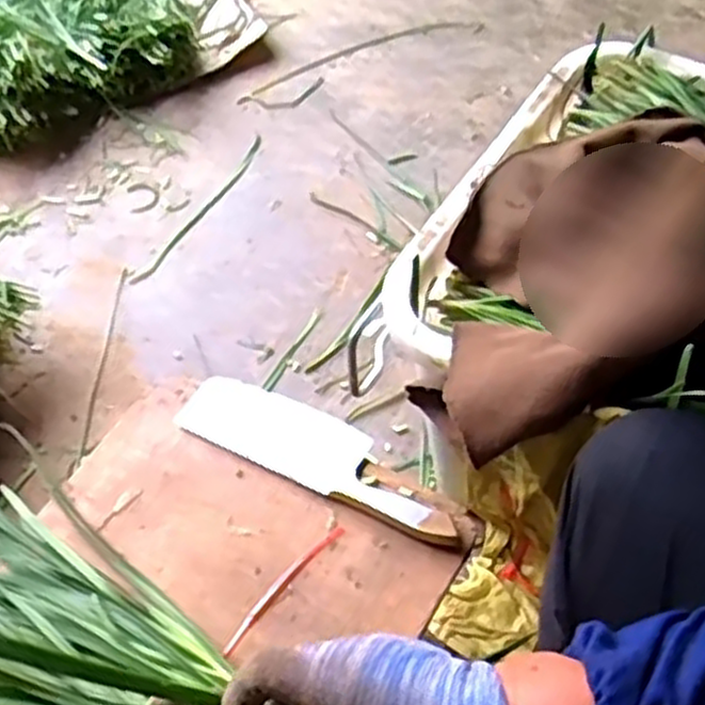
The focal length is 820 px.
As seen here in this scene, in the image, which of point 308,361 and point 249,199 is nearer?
point 308,361

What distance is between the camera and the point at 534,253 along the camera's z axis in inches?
29.33

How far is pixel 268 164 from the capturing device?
1.391 metres

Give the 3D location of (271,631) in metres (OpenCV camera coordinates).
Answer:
(-0.064, 0.226, 0.652)

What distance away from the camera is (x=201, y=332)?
1.185 metres

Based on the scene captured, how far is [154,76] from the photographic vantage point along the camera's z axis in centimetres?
149.3

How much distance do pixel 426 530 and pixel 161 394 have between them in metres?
0.293

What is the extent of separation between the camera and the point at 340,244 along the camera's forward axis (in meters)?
1.274

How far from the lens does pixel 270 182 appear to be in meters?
1.368

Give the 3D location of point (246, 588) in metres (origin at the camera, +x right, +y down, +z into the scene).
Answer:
(-0.086, 0.198, 0.681)

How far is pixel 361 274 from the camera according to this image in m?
1.214

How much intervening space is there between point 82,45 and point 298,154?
1.314 ft

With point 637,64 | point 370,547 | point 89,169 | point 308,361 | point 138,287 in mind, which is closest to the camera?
point 370,547

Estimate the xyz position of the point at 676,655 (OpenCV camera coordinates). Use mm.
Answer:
(157, 147, 372)

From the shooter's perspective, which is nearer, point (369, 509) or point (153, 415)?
point (369, 509)

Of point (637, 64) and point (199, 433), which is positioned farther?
point (637, 64)

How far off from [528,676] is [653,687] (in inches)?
2.40

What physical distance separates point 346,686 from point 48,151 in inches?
50.15

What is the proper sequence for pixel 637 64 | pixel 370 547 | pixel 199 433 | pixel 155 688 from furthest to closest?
pixel 637 64, pixel 199 433, pixel 370 547, pixel 155 688

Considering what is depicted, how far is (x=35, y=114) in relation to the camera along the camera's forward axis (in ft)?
4.656

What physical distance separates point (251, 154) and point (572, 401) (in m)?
0.946

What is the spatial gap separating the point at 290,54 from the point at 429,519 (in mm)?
1124

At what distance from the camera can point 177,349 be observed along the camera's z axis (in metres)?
1.175
